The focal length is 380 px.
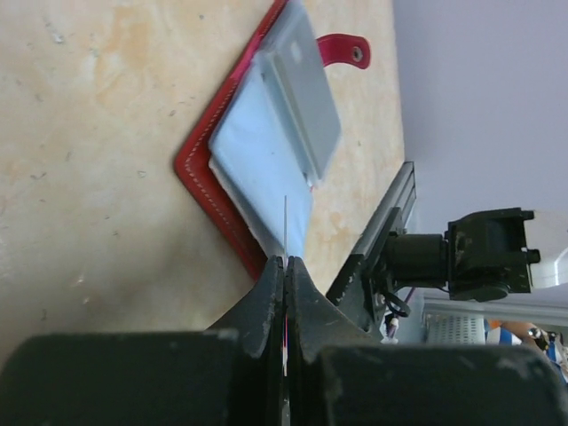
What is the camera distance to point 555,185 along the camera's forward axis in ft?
2.079

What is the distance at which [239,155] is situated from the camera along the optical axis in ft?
0.541

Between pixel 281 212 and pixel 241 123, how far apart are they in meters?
0.052

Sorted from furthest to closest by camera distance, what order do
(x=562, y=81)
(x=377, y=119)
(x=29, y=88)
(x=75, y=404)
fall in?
(x=562, y=81)
(x=377, y=119)
(x=29, y=88)
(x=75, y=404)

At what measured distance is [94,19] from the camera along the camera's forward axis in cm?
11.4

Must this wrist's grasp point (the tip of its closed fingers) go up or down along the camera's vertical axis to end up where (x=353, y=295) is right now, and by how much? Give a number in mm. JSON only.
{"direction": "down", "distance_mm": 56}

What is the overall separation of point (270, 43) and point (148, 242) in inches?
4.82

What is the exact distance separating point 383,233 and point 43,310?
39.3cm

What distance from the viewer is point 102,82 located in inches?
4.59

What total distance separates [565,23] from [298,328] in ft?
2.276

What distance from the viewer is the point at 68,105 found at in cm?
10.7

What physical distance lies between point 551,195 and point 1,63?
75.6 centimetres

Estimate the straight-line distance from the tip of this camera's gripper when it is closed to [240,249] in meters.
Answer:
0.036

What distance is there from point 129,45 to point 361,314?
0.312m

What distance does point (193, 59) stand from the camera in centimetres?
15.6

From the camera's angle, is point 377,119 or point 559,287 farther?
point 559,287

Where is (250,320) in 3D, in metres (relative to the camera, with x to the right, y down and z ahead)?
(-0.007, 0.023, 0.084)

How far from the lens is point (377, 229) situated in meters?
0.447

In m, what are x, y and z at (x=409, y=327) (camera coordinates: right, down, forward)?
(0.204, 0.186, 0.620)

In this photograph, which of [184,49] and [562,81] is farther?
[562,81]

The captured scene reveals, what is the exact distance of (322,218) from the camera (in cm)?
28.7

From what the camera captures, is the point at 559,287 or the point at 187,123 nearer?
the point at 187,123

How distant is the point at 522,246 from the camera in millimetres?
365

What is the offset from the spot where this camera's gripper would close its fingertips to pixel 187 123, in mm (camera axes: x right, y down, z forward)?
(-38, -55, 3)

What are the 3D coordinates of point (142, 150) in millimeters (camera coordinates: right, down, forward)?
(-48, -21, 131)

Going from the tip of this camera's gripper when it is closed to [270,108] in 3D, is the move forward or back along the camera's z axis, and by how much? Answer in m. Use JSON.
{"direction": "forward", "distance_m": 0.047}

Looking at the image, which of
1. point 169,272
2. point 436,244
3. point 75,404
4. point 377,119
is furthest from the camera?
point 377,119
